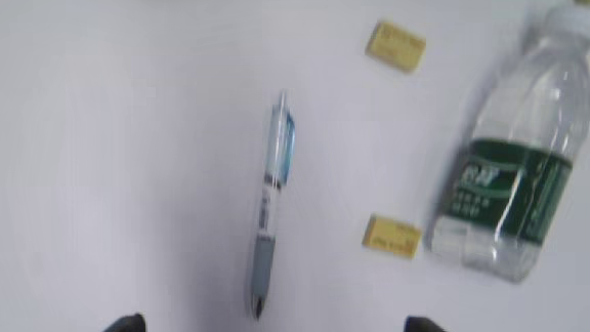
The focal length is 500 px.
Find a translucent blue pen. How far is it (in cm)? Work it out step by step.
Pixel: (281, 133)
Edge pixels: (258, 318), (286, 104)
Apparent size = sqrt((286 - 258)**2 + (318 - 104)**2) = 216 px
Real size ~ 13.6 cm
Distance from the camera = focal length * real size / apparent size = 500 * 13.6 / 216 = 31.5 cm
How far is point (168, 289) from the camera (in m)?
0.315
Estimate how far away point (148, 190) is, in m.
0.306
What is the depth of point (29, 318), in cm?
30.3
